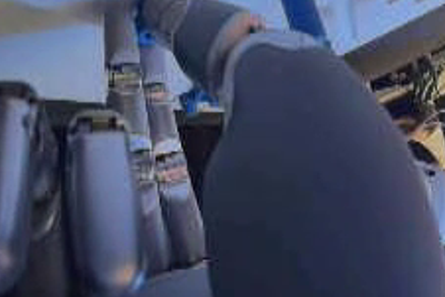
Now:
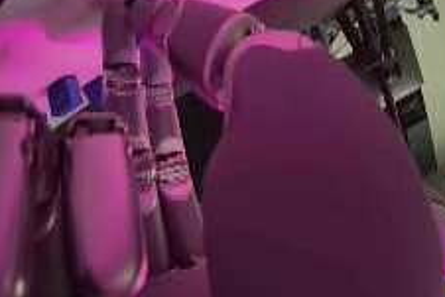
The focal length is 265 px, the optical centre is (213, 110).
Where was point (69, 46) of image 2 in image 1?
[349, 20]
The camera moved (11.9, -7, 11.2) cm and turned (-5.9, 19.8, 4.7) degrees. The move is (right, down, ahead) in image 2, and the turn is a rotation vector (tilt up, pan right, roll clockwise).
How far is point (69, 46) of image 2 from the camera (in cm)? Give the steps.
Match in image 1: (349, 20)
Lens distortion: too large to triangulate
Depth ≈ 13.4 cm
